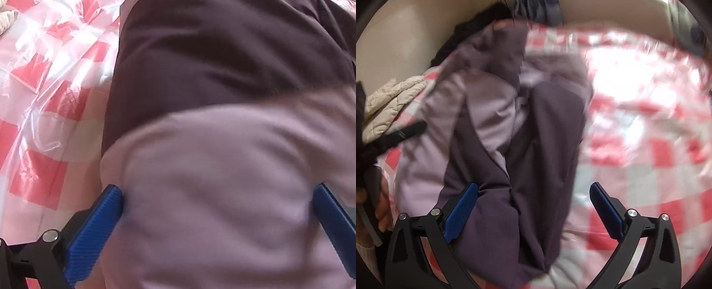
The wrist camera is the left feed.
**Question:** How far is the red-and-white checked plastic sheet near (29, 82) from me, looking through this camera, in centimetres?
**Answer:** 25.4 cm

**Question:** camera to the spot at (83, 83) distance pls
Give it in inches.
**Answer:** 12.4 in

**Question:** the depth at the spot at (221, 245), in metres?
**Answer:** 0.097 m

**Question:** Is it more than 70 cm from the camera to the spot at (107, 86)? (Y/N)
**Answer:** N

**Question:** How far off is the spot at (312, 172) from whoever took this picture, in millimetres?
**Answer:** 107 mm

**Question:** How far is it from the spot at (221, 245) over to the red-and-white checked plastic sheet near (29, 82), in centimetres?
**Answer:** 29.3 cm

